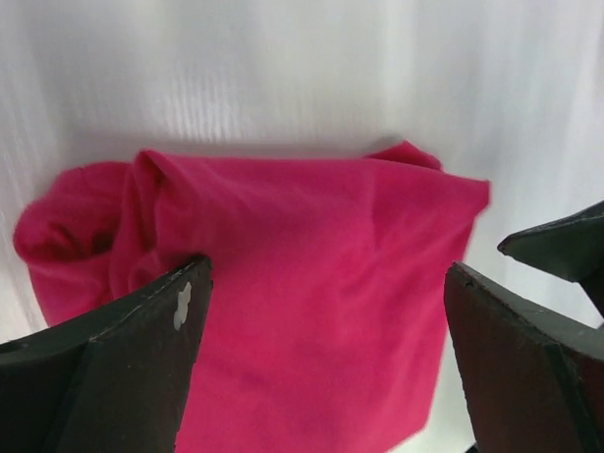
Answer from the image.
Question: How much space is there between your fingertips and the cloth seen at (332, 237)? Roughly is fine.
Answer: Approximately 48 mm

